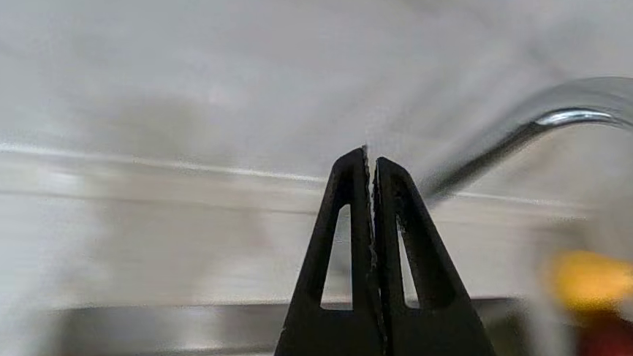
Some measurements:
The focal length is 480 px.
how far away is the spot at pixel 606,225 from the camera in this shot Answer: 0.636 m.
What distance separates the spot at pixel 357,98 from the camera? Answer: 0.363 m.
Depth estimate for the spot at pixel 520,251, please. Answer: 0.618 m.
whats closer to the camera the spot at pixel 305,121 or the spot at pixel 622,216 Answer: The spot at pixel 305,121.
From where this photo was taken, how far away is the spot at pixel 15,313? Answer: 0.342 m.
